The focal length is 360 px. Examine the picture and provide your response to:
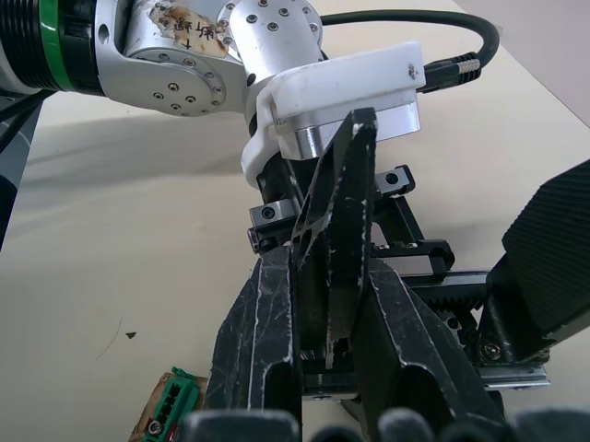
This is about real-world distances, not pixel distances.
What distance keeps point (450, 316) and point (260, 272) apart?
7.7 cm

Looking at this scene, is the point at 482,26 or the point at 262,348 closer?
the point at 262,348

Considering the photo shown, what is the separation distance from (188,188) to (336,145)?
0.170 metres

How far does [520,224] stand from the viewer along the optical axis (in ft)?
0.332

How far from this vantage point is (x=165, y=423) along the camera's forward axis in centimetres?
14.2

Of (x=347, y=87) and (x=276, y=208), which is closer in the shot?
(x=347, y=87)

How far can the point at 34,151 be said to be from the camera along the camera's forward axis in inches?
9.69

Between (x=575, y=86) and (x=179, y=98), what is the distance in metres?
0.290

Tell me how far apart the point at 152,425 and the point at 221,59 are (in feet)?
0.530

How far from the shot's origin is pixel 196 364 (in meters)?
0.162

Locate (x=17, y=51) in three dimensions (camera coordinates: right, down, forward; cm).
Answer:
(-13.1, -8.1, 16.9)

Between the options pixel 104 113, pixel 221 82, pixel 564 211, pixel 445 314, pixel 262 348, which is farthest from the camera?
pixel 104 113

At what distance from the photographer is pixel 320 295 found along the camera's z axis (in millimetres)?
77

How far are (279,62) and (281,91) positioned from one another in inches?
3.07

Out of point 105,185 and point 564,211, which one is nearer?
point 564,211

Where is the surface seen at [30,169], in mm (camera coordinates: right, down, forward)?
(-175, -34, 237)

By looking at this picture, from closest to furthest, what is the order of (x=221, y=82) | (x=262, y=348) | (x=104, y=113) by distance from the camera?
(x=262, y=348)
(x=221, y=82)
(x=104, y=113)

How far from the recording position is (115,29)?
170 mm

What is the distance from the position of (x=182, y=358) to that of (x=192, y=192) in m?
0.098

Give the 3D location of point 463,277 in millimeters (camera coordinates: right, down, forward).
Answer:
(56, 19, 122)

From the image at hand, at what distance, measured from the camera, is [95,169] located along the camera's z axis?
0.769 feet

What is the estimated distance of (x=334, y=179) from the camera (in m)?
0.071

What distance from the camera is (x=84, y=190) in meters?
0.225
